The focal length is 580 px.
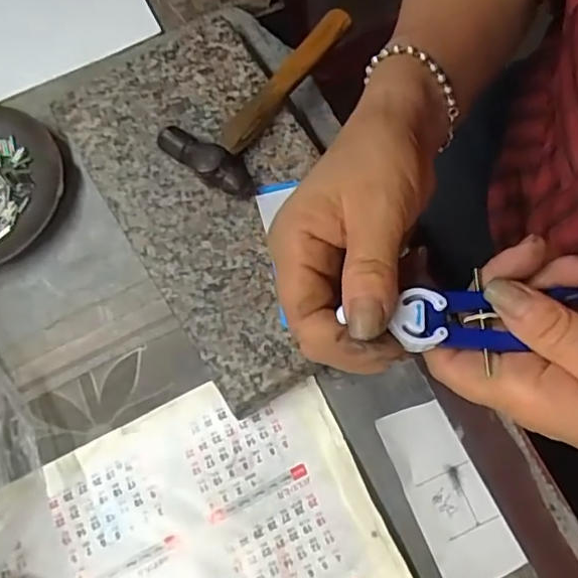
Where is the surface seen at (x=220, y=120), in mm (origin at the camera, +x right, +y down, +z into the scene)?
(-45, -114, 392)

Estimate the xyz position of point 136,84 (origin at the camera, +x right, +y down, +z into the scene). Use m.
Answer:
(-0.102, -0.141, 0.408)

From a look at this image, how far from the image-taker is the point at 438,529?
1.112 feet

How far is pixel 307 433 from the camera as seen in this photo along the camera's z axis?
1.182ft

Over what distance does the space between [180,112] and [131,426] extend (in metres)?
0.205

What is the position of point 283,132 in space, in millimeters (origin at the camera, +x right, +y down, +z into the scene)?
(-2, -104, 384)

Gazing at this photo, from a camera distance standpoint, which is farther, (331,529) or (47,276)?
(47,276)

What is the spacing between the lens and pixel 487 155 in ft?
1.473

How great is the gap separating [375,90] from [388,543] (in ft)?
0.829

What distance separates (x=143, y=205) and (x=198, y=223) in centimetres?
3.8

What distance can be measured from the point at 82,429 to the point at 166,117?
0.206m

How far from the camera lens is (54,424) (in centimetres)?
38.3

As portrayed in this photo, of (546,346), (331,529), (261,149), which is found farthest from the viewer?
(261,149)

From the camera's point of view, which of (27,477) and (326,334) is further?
(27,477)

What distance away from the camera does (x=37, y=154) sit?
416 millimetres

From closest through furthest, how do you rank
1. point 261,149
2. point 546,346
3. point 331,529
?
point 546,346 → point 331,529 → point 261,149

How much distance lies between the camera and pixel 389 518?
13.51 inches

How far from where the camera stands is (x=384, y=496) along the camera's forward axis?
346 mm

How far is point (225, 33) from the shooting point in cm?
40.7

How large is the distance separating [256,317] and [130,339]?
88 millimetres

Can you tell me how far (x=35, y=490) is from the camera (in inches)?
14.57

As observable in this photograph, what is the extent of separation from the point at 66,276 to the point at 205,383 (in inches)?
4.75
